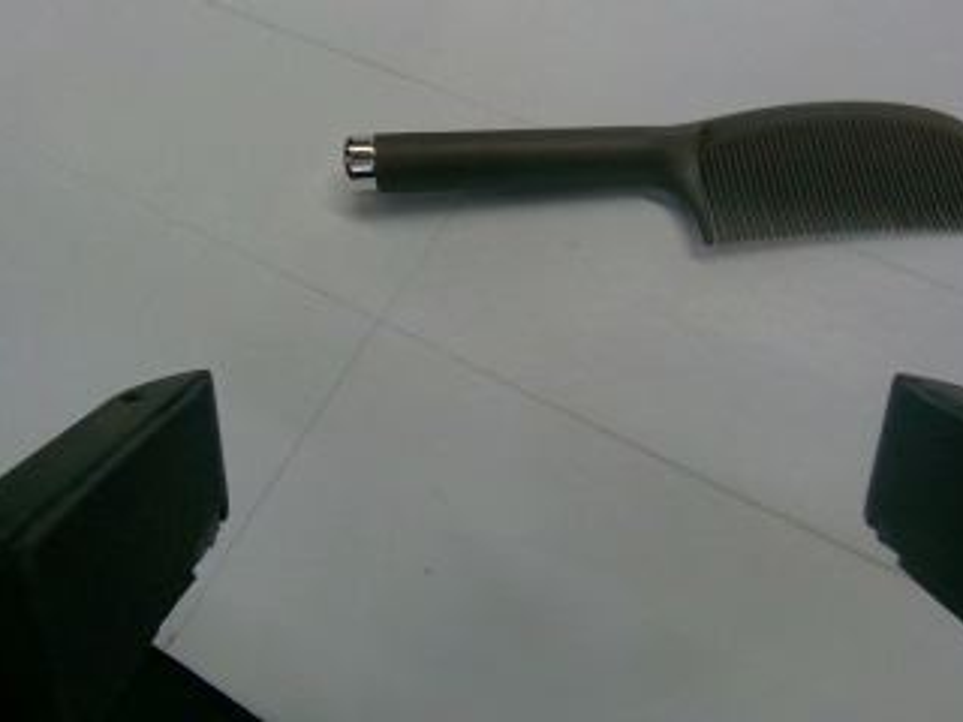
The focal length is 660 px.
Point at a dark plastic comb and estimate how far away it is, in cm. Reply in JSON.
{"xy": [820, 169], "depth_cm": 21.5}
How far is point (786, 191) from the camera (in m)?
0.214
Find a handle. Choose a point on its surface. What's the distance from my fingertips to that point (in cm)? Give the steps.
Where the fingertips would meet: at (535, 398), depth ≈ 11.2 cm
Handle: at (570, 157), depth ≈ 21.1 cm
Ahead = object depth − fingertip depth = 21.1 − 11.2 = 9.9 cm
Right of the fingertips ≈ 1.9 cm
Down from the fingertips ≈ -7.2 cm
Total distance = √(ahead² + right² + down²) = √(9.9² + 1.9² + (-7.2)²) = 12.4 cm
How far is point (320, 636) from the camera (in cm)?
17.2
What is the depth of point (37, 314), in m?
0.213
